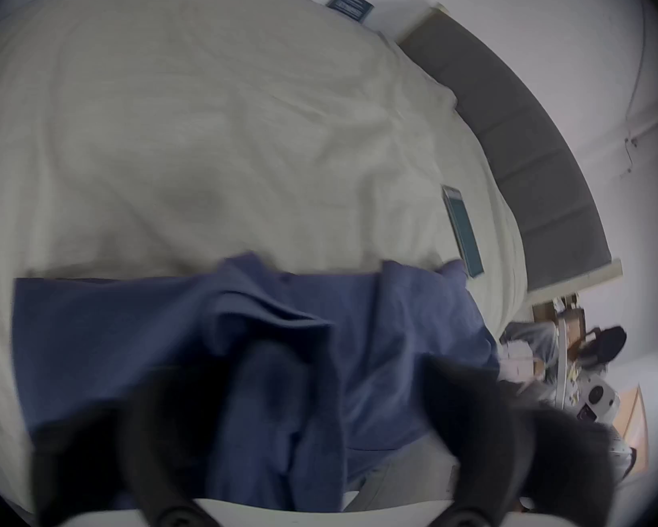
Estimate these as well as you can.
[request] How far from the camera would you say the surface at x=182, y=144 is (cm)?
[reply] 12.8
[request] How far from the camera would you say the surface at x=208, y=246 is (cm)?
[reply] 12.8
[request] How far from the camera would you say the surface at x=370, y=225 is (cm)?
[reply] 21.3
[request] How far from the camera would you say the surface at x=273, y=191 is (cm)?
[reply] 16.4
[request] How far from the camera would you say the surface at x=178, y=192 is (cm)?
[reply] 12.2
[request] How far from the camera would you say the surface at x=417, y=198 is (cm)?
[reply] 27.4
